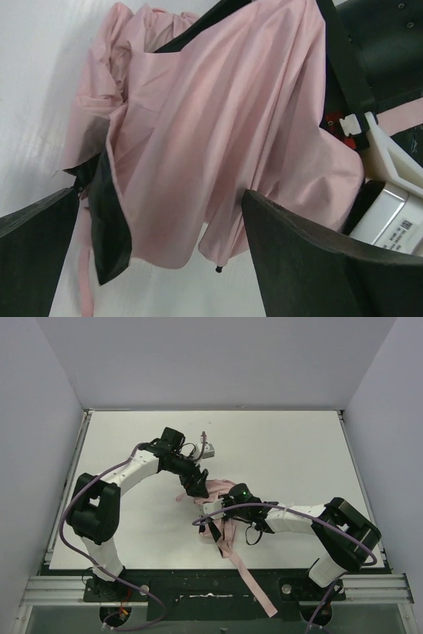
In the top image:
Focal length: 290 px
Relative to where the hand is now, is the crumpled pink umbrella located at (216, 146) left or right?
Right
